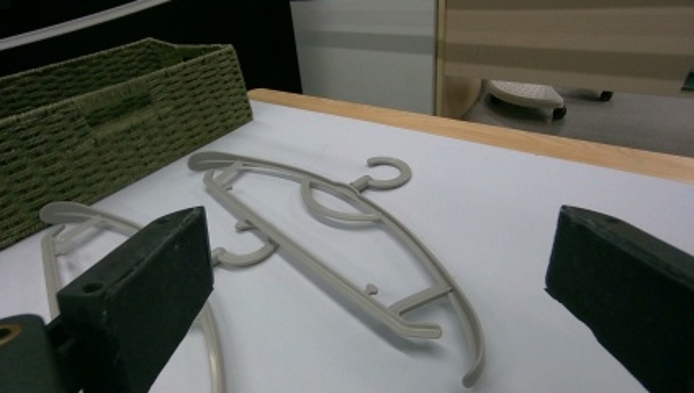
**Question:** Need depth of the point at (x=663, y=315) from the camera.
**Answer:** I'd estimate 6.3 centimetres.

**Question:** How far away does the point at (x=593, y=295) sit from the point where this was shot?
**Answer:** About 7.7 centimetres from the camera.

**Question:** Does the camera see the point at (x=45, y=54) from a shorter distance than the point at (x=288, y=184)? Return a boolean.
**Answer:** false

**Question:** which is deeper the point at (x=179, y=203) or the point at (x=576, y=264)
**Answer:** I'd go with the point at (x=179, y=203).

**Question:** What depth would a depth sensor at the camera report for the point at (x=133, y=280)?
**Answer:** Around 6.1 centimetres.

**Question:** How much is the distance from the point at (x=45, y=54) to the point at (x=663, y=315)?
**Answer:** 132.3 centimetres or so.

